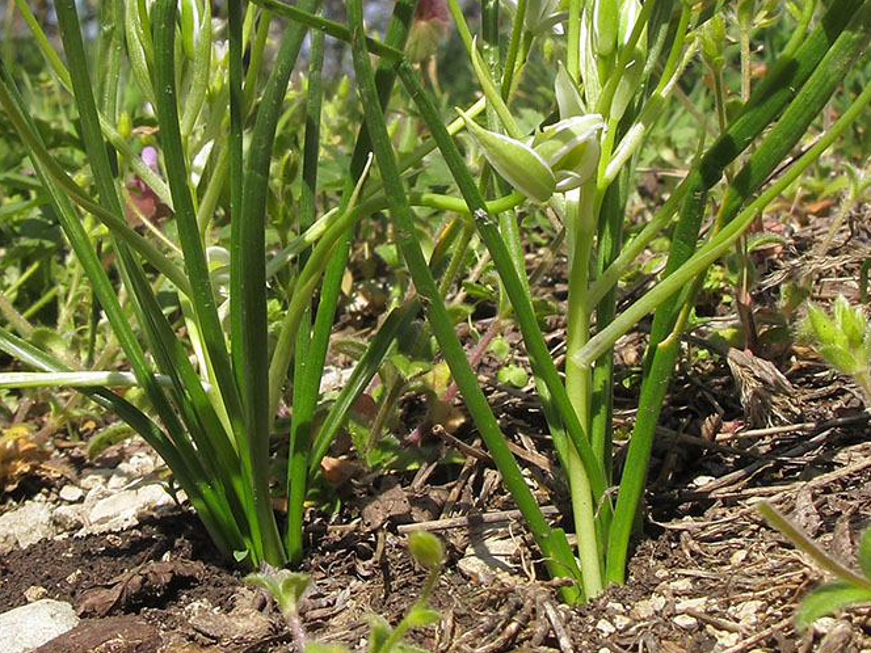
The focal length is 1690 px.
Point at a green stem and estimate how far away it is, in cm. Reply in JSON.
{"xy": [581, 386], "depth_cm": 23.0}
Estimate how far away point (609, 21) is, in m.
0.221
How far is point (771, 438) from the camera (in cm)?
26.2
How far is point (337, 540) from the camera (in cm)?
25.6
